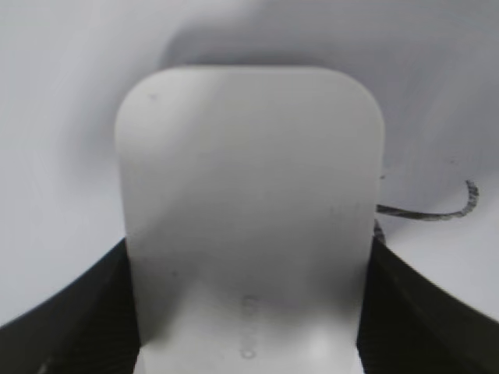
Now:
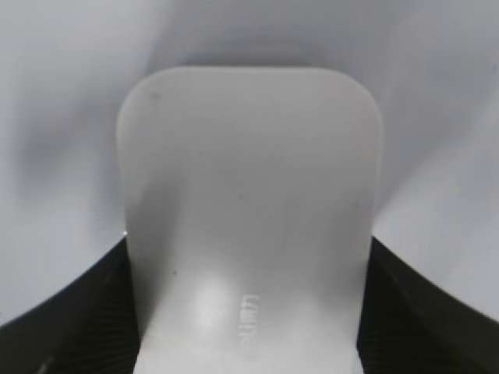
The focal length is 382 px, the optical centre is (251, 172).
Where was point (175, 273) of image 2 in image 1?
moved
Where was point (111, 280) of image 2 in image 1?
on the gripper
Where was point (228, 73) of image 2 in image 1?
moved
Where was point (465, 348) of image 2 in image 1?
on the gripper
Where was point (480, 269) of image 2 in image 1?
out of view
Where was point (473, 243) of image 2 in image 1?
out of view
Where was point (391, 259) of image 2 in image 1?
on the gripper
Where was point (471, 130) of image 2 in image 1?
out of view
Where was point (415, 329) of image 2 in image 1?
on the gripper
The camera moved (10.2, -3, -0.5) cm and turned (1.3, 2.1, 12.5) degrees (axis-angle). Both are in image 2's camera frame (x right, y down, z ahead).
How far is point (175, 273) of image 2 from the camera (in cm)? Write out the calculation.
Same point in image 1: it moved, so can't triangulate
Depth: about 10.1 cm
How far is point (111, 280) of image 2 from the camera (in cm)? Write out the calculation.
Same point in image 1: it moves with the camera, so can't triangulate
Depth: about 8.7 cm
